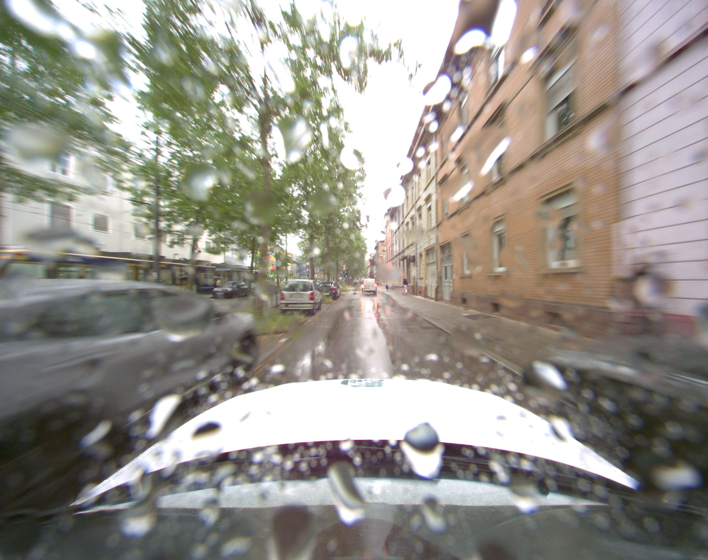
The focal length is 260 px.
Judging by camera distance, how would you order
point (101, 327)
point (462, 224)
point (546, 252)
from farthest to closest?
1. point (462, 224)
2. point (546, 252)
3. point (101, 327)

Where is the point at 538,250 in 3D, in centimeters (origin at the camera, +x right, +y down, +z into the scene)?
(492, -75, 725)

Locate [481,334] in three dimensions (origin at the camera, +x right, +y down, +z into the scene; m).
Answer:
(3.15, 1.41, 6.79)

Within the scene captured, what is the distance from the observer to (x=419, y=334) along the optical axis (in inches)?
291

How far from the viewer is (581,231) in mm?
5883

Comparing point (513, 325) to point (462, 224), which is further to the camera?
point (462, 224)

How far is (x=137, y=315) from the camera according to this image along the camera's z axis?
7.72 ft

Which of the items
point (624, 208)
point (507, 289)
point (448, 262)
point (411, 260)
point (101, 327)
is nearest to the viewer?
point (101, 327)

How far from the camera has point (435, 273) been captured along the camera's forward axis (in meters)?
18.2

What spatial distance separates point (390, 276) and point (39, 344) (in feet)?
146

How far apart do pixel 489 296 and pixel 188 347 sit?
9.87 metres

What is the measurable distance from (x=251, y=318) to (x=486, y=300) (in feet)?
29.0

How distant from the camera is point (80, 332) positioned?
182cm

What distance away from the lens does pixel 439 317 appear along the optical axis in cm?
1017

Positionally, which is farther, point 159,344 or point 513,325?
point 513,325

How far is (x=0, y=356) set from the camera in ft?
4.81

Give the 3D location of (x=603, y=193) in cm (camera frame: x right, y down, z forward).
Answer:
(492, -168, 534)

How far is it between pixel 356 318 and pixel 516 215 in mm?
6513

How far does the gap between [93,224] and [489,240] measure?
1184 inches

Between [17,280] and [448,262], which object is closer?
[17,280]

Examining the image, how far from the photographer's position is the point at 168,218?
16.9 metres

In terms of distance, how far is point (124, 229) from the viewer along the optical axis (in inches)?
998

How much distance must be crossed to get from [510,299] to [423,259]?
1212 cm
